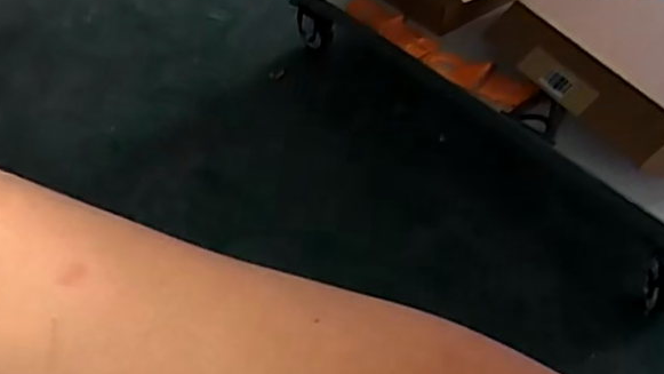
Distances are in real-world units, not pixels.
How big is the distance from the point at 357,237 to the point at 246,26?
2.124 feet

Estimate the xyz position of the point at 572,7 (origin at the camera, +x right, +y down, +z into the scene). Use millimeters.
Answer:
(393, -294, 1077)

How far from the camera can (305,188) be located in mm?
1126

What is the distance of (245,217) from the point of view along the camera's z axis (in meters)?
1.040

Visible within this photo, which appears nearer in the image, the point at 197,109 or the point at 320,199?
the point at 320,199

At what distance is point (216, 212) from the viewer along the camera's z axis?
3.447 feet

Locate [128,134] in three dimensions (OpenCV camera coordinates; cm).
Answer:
(-36.7, -9.5, 117.9)

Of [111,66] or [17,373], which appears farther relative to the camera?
[111,66]

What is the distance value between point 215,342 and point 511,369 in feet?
0.299

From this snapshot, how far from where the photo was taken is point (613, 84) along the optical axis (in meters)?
0.935

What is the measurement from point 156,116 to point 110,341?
1.056 meters

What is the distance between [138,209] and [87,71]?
0.416 m

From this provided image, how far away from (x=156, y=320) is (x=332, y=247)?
0.801 meters

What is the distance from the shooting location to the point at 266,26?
55.79 inches

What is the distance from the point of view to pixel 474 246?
3.359 feet

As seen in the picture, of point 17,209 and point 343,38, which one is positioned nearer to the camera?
point 17,209

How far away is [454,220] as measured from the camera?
104.8 cm

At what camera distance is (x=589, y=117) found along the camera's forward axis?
96.2 centimetres

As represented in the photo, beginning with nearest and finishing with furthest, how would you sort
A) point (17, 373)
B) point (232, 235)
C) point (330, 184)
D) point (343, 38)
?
point (17, 373)
point (232, 235)
point (330, 184)
point (343, 38)

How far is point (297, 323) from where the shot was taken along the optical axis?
0.660 feet

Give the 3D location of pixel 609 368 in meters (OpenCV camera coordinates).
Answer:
(0.381, 0.249, 0.894)

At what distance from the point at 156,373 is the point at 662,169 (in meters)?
0.857

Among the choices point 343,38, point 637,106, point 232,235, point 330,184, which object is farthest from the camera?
point 343,38
